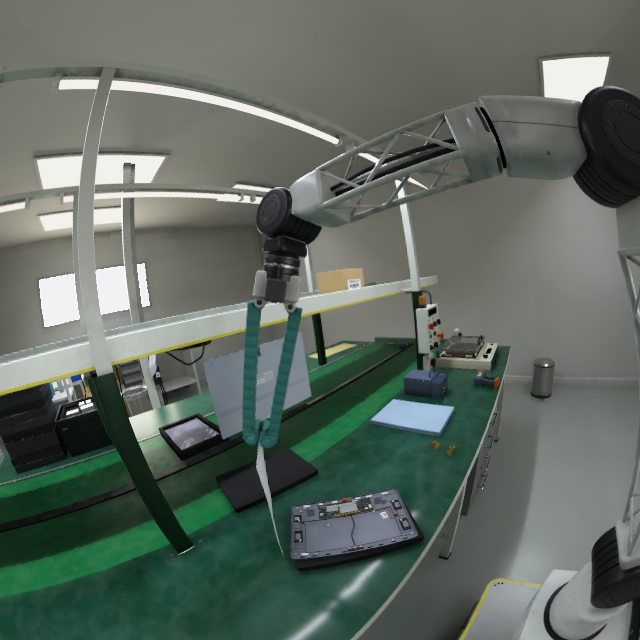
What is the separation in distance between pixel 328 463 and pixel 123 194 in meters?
1.506

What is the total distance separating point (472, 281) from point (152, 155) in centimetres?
343.7

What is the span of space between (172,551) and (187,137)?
2453mm

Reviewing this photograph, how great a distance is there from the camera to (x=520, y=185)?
2136mm

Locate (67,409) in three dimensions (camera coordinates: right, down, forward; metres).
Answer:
(-1.401, 0.496, 1.007)

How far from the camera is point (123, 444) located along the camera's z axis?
1.382 feet

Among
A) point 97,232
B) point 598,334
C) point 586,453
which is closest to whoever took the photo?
point 586,453

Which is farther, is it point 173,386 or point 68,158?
point 173,386

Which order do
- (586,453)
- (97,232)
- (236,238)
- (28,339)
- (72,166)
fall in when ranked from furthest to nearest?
(236,238), (97,232), (28,339), (72,166), (586,453)

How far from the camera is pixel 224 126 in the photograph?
5.410 ft

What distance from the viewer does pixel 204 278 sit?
14.579 ft

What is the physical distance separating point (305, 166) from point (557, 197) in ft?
9.110

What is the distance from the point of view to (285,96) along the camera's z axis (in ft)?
4.670

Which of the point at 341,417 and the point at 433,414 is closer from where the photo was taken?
the point at 433,414

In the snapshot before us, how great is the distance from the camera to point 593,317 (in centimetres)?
184.3

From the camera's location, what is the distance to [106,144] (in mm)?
1313

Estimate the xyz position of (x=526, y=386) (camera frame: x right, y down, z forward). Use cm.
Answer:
(232.7, 74.9, 242.4)

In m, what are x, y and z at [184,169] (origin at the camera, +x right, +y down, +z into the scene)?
(-1.320, -1.467, 2.174)

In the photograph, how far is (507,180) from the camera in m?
2.220

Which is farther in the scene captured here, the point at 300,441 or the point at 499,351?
the point at 499,351

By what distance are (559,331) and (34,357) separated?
11.981ft

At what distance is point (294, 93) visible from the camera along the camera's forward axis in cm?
140.3

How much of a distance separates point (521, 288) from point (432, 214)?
1.348m
